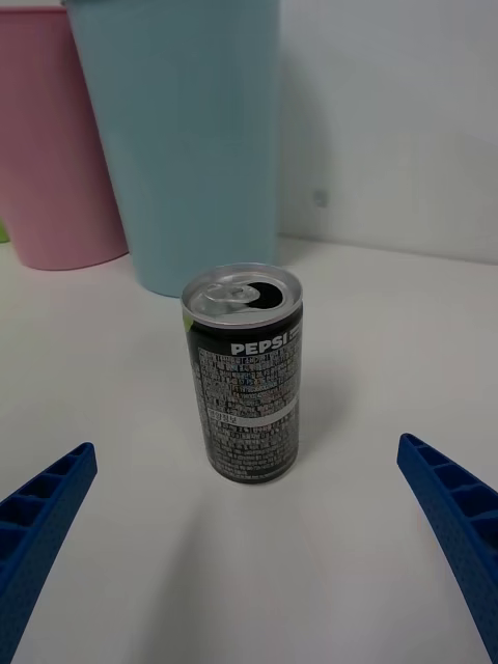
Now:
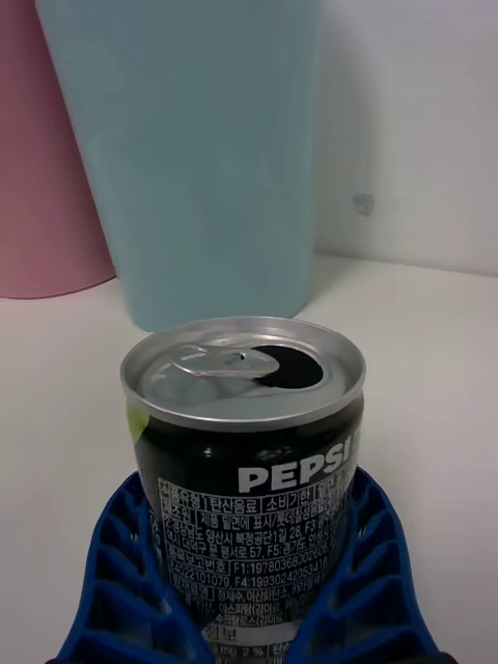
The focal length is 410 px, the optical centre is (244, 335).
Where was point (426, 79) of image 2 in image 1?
[360, 105]
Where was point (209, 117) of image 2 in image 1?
[198, 138]
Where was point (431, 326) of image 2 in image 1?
[363, 288]
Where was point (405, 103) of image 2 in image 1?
[346, 122]
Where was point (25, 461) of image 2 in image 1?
[73, 371]
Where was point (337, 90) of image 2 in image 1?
[297, 111]
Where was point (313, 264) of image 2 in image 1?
[282, 245]
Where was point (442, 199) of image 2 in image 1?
[377, 194]
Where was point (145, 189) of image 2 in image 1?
[154, 186]
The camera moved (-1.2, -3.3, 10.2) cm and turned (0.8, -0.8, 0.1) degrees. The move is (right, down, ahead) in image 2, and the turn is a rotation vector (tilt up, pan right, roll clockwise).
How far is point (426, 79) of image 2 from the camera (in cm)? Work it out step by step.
Same point in image 1: (360, 105)
Lens distortion: small
Corrected for the turn = (360, 105) rotated by (-0.8, 0.8, -0.1) degrees = (365, 111)
Disparity in x = 365 - 426 = -61 px
Pixels from centre = 365 - 244 = 121 px
Depth = (focal length * move right - pixels from centre * move ahead) / disparity = (410 * (-1.2) - 121 * 10.2) / (-61) = (-492 - 1234.2) / (-61) = -1726.2 / (-61) = 28.3 cm
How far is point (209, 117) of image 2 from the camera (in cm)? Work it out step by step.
Same point in image 1: (198, 138)
Lens distortion: small
Corrected for the turn = (198, 138) rotated by (-0.8, 0.8, -0.1) degrees = (204, 145)
Disparity in y = 145 - 117 = 28 px
Pixels from centre = 145 - 335 = -190 px
Depth = (focal length * move down - pixels from centre * move ahead) / disparity = (410 * (-3.3) - (-190) * 10.2) / 28 = (-1353 - (-1938)) / 28 = 585 / 28 = 20.9 cm
